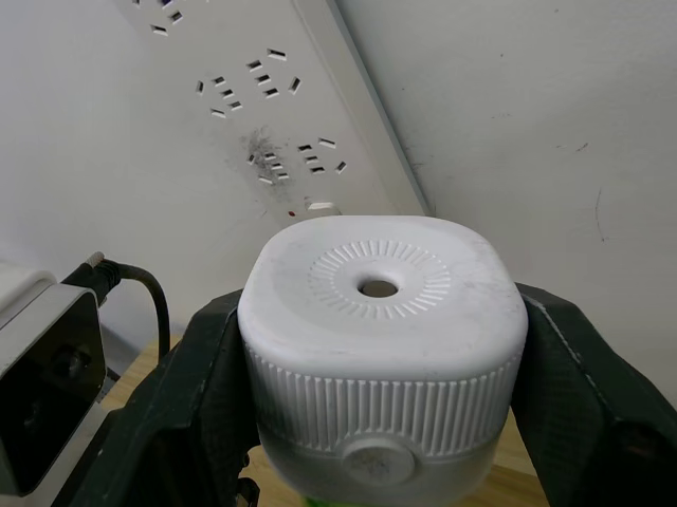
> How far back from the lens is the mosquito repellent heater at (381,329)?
0.070 meters
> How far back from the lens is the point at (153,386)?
0.063 meters
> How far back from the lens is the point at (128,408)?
0.060 meters
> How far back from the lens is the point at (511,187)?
0.183 meters
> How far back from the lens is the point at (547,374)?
0.072 meters
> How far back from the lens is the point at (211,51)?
0.166 meters
